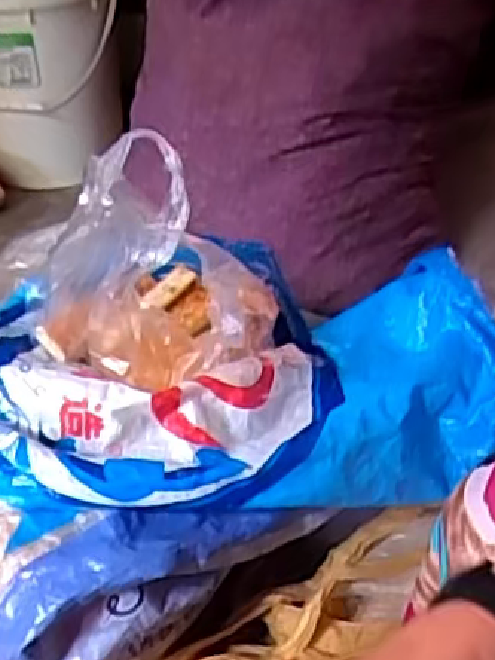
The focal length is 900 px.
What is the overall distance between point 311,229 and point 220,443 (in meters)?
0.531

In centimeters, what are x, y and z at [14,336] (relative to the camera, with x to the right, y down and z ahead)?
(-19.6, 0.7, 76.0)

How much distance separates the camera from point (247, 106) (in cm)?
113.6

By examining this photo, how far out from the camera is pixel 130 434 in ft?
2.274

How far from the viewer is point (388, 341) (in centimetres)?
80.7

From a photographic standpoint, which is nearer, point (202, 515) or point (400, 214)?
point (202, 515)

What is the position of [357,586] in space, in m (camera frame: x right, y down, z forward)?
(0.092, 0.214, 0.734)

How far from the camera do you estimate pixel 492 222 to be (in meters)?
1.415

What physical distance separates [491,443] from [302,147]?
546mm

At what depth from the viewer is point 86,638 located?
2.153 ft

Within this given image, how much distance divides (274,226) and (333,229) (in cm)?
8.8

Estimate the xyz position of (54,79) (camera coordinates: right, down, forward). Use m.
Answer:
(-0.281, -0.359, 1.355)

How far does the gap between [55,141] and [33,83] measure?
9.9 cm

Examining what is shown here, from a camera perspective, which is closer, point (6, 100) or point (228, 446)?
point (228, 446)

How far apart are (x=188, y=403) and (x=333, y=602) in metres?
0.220

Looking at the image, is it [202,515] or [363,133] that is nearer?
[202,515]

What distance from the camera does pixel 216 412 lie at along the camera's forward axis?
70.8 centimetres

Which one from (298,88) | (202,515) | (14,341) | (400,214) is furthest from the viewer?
(400,214)

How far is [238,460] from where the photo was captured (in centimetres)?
68.5

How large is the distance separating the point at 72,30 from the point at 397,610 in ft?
3.177

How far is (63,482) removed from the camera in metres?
0.648

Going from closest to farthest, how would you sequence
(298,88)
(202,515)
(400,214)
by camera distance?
(202,515), (298,88), (400,214)

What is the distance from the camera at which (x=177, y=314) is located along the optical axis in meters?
0.788
